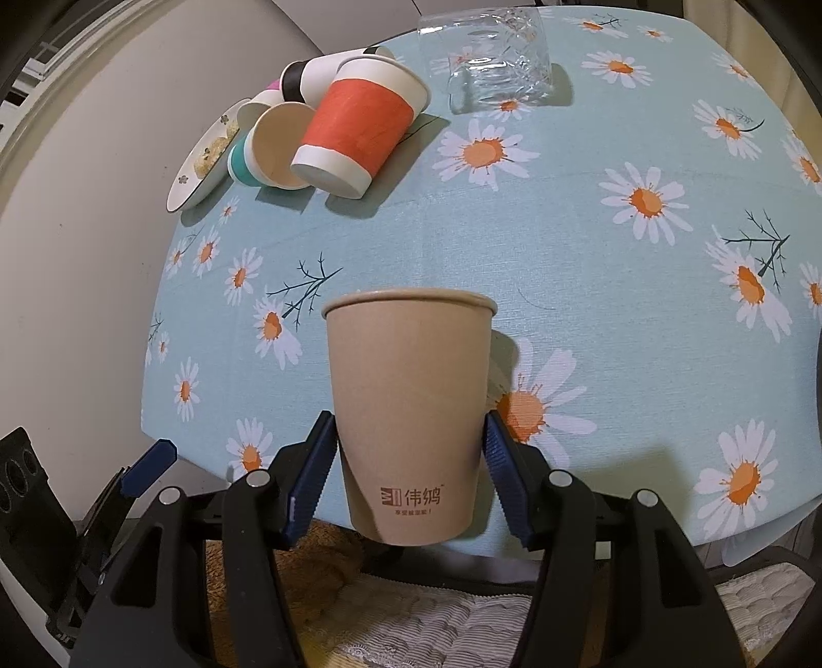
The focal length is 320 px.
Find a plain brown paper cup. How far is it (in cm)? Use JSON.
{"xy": [408, 405], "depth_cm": 9.6}
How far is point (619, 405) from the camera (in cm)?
11.5
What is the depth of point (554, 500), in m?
0.068
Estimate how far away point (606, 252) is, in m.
0.129
